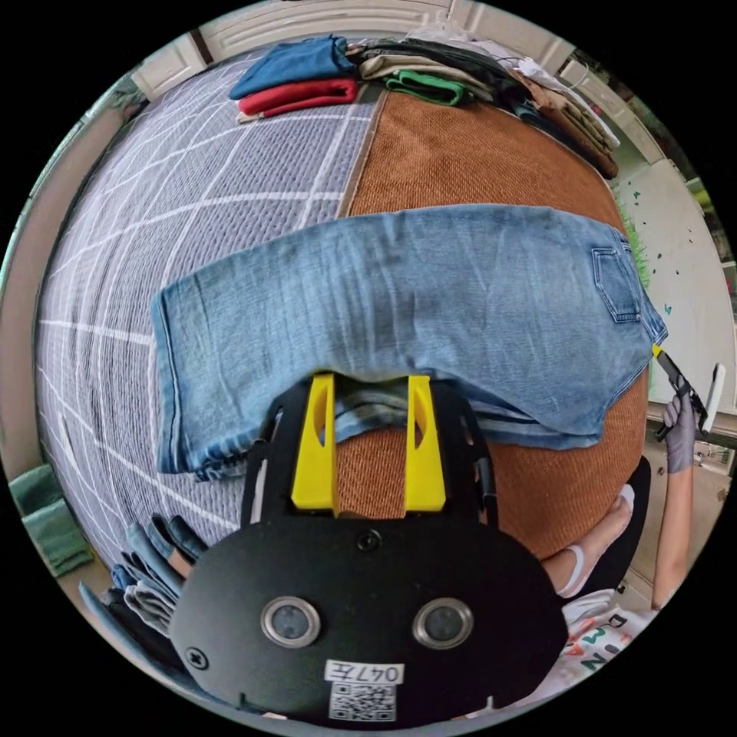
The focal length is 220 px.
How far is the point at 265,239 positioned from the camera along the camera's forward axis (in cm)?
21.3

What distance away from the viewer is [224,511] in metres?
0.213

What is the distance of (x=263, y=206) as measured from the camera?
0.712 feet

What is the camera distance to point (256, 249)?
20.8 cm

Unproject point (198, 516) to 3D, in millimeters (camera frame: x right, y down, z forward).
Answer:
(-252, 207, 212)

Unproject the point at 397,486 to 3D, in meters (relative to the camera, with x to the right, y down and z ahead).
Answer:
(0.030, 0.125, 0.222)

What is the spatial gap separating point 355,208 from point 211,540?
506 millimetres

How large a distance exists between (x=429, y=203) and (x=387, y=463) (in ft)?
1.070

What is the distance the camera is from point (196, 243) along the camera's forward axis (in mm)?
210

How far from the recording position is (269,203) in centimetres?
21.7

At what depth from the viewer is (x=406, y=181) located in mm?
225

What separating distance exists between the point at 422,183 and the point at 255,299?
0.271 metres

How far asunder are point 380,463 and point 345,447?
0.042m

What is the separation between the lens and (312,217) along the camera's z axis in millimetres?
220

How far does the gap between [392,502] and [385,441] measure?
7.6 centimetres

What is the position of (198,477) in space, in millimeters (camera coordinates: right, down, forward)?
(-212, 127, 197)

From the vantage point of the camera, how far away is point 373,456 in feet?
0.732

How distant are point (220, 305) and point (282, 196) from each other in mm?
170
